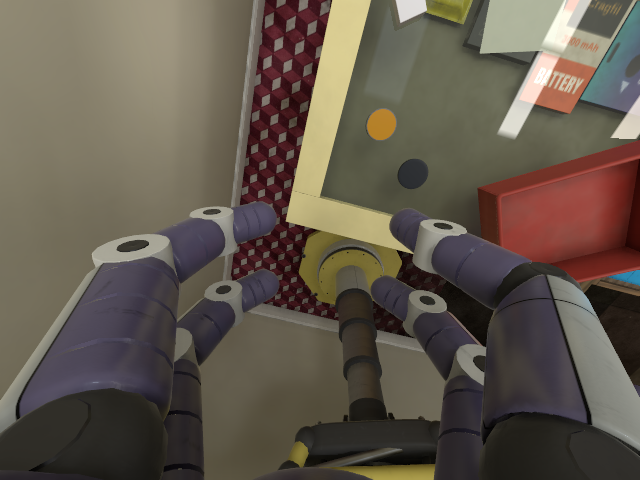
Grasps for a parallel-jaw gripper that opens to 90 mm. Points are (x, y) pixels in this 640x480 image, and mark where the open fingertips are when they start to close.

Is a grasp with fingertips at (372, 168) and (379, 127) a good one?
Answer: No

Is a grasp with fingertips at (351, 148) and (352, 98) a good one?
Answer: No

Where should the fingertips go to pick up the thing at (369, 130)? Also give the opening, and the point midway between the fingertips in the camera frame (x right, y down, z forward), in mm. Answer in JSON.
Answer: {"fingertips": [[376, 146], [378, 102]], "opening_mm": 65, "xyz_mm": [94, -188, 408]}

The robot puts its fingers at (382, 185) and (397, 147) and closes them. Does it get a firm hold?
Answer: No

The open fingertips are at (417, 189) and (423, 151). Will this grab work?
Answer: Yes

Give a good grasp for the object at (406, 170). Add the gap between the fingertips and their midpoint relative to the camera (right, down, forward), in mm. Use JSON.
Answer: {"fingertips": [[396, 188], [420, 153]], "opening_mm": 70, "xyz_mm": [155, -120, 440]}

